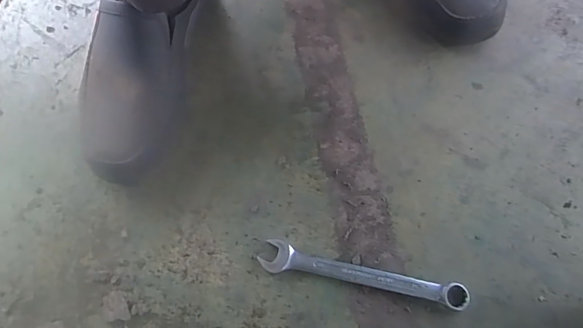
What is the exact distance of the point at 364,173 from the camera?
386 millimetres

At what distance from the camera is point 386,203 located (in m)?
0.375

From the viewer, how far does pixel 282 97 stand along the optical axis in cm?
42.1

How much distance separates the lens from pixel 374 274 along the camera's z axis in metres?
0.351

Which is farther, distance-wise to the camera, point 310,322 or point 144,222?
point 144,222

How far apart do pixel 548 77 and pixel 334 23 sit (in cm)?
21.3

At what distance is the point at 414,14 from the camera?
0.415m

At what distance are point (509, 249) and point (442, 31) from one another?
204 mm

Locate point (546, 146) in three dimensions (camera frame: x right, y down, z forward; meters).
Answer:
(0.231, -0.016, 0.385)

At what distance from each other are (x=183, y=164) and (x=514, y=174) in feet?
0.983

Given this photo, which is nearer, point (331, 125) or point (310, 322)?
point (310, 322)

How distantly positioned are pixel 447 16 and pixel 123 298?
0.383 meters

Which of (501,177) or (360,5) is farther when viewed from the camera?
(360,5)

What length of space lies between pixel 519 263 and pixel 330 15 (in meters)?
0.295

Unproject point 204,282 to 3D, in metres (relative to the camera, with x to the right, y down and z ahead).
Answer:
(-0.074, 0.101, 0.365)

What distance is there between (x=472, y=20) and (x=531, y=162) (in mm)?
139

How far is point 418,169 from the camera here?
38.5 cm

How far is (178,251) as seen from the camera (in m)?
0.376

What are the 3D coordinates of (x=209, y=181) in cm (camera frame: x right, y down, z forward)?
(-7.6, 1.6, 39.6)

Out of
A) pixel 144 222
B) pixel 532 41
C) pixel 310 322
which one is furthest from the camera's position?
pixel 532 41

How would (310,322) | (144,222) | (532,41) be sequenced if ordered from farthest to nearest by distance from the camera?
(532,41) → (144,222) → (310,322)

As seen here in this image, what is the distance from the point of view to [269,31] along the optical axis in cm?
44.5

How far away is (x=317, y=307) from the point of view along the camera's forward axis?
35.1 cm
